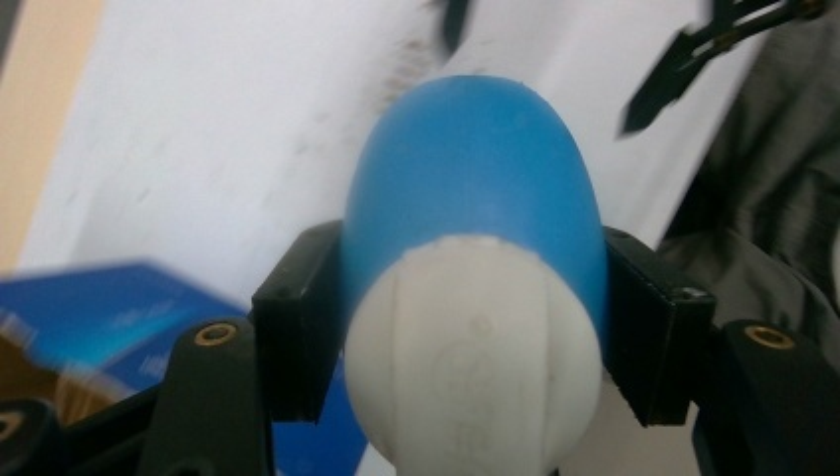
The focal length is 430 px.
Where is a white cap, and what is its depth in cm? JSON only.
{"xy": [474, 356], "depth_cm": 5.9}
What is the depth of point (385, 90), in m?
0.35
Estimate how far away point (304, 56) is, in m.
0.35
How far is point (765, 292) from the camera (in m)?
0.41
